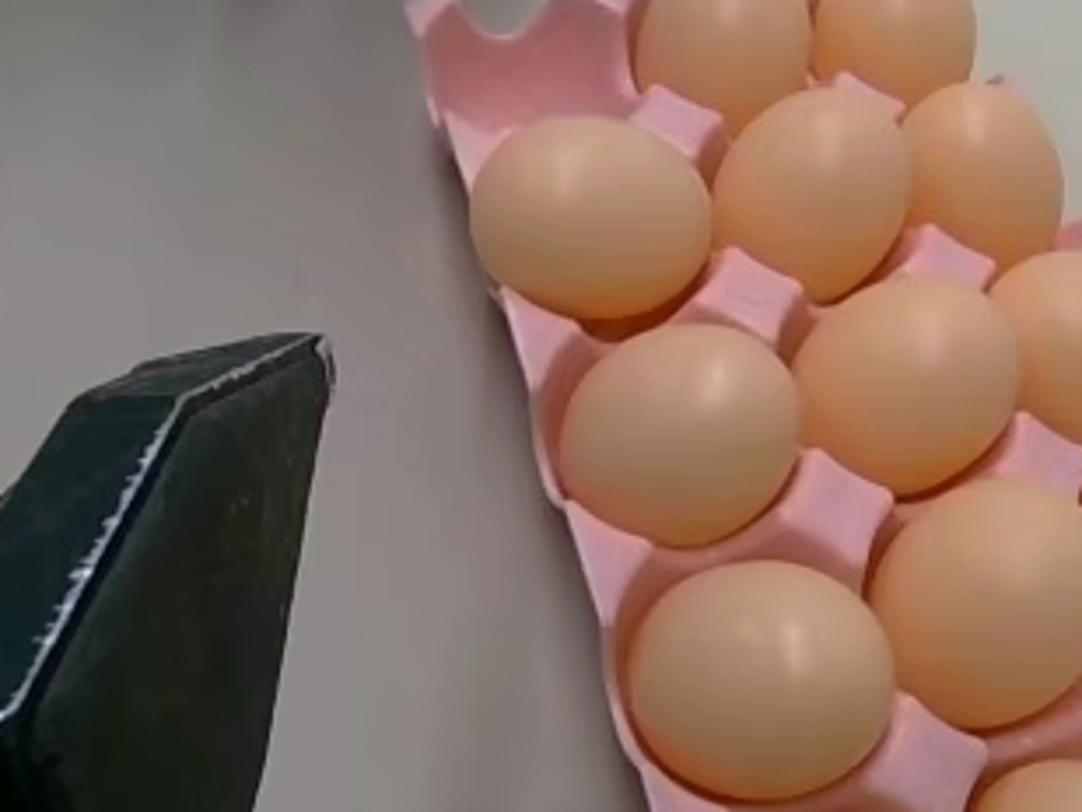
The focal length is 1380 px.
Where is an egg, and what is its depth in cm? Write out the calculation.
Location: (996, 589)
Endpoints: (915, 521), (1073, 679)
Size in the image = √((1073 − 915)² + (679 − 521)²) = 223 px
Actual size ≈ 3.6 cm
Depth = focal length × actual size ÷ size in the image = 1380 × 3.6 ÷ 223 = 22.3 cm
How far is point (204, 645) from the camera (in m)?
0.07
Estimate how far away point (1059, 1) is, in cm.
40.6
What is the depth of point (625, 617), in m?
0.22
